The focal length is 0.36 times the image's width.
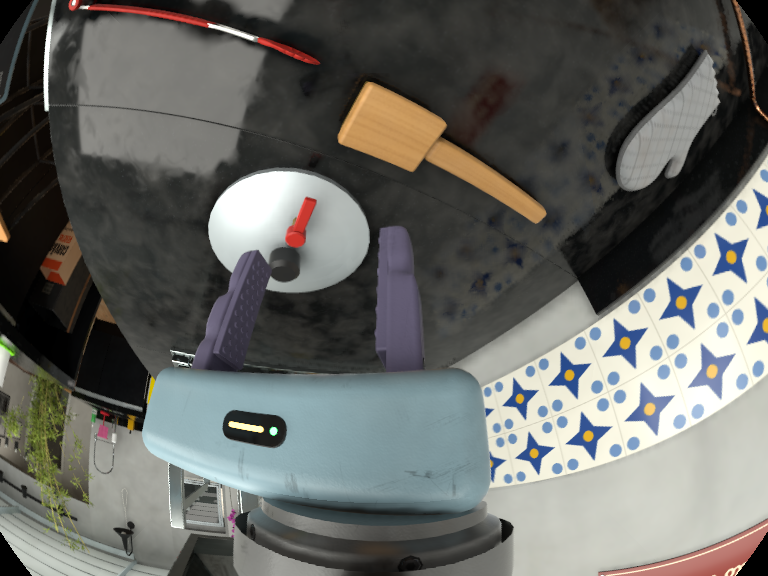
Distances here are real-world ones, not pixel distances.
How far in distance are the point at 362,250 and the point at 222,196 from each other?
0.188 meters

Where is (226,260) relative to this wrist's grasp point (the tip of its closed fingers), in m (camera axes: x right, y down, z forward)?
(-0.208, -0.017, 0.204)

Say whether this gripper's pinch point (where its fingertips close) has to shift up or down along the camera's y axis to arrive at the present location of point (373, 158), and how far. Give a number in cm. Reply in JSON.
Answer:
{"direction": "up", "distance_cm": 11.4}

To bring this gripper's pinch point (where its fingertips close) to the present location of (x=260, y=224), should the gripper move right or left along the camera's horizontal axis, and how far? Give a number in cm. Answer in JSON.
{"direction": "left", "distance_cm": 13.7}

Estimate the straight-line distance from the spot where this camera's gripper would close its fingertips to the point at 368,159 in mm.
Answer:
184

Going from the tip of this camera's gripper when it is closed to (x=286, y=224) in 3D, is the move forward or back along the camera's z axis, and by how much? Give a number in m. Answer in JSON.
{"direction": "forward", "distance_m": 0.167}

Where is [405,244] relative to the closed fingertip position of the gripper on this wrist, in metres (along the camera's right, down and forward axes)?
(0.009, 0.004, -0.015)

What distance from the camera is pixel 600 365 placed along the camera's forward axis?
0.437 metres

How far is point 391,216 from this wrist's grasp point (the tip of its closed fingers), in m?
0.224

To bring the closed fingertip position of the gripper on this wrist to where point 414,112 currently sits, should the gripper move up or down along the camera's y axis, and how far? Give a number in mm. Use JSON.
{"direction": "up", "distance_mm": 125}

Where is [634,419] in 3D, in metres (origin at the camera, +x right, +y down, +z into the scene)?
(0.492, 0.258, 0.332)

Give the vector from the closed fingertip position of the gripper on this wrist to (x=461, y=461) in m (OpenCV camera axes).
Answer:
(0.015, 0.052, -0.074)

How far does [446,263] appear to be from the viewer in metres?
0.419

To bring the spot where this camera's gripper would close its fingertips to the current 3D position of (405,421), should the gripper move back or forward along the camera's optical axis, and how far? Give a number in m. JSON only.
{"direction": "back", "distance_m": 0.067}

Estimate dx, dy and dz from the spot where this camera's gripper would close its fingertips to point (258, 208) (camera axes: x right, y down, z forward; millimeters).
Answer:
(-133, -65, 146)

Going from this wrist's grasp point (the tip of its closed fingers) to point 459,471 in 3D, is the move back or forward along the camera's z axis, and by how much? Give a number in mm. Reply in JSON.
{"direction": "back", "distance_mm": 76}

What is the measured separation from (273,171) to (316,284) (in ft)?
0.584

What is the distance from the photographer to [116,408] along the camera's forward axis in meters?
1.467

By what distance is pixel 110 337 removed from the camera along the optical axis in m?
1.767

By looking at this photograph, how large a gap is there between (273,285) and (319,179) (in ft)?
0.581
